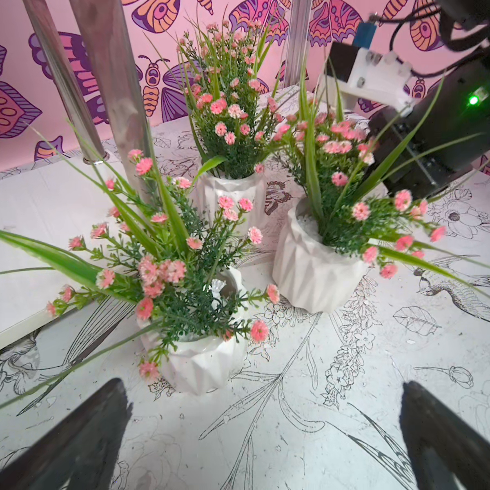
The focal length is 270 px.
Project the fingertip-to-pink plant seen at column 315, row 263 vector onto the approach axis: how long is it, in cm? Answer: 14.8 centimetres ahead.
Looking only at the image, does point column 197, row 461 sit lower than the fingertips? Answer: Yes.
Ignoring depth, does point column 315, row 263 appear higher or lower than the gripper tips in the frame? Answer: In the frame, point column 315, row 263 appears higher than the gripper tips.
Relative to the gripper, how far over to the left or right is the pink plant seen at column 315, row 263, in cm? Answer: Around 4.4 centimetres right.
